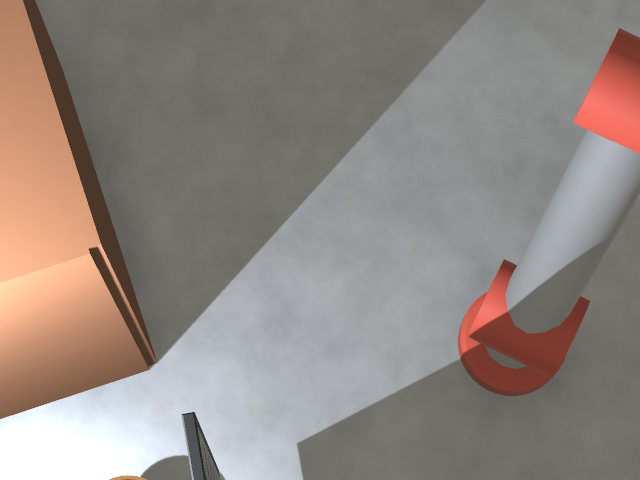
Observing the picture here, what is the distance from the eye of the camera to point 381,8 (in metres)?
1.74

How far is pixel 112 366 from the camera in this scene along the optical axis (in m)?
1.59

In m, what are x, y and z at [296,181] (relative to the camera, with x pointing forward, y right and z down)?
(1.703, -0.021, -0.052)

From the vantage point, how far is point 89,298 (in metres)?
1.31

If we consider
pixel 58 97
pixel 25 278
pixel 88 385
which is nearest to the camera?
pixel 25 278

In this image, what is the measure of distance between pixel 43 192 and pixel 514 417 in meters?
0.60

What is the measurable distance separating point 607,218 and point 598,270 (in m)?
0.33

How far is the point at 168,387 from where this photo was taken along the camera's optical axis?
5.458ft

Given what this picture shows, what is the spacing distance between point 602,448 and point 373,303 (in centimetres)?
23.3

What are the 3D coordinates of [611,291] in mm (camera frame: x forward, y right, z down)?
(1686, 255, 45)

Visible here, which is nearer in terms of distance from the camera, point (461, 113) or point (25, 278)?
point (25, 278)

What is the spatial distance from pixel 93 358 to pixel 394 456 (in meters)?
0.29

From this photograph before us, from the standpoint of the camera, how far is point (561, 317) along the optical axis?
1.50 meters

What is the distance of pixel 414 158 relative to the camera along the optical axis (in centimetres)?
170.9

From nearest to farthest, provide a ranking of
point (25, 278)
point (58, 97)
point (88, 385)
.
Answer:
point (25, 278) < point (58, 97) < point (88, 385)

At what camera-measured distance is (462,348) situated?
1642 millimetres

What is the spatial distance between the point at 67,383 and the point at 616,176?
0.52 metres

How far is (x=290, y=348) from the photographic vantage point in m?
1.67

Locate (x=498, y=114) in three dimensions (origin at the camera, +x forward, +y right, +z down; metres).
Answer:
(1.719, 0.159, -0.112)

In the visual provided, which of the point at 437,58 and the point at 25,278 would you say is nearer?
the point at 25,278

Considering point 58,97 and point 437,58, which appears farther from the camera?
point 437,58

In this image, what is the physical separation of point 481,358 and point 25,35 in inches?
22.75

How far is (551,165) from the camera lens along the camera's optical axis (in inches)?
67.29
